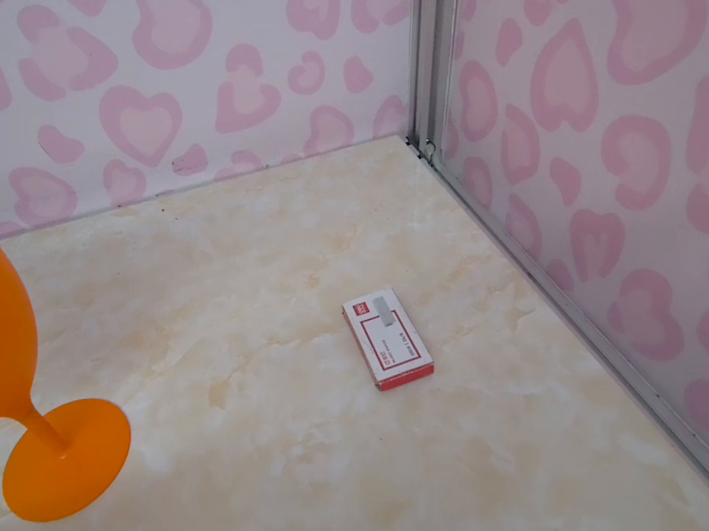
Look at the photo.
- I'm curious how wide the small red-and-white box is. Answer in centimeters. Return JSON.
- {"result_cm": 4.1}
- Need depth of the small red-and-white box from the camera. Answer in centimeters. Return JSON.
- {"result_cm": 30.3}
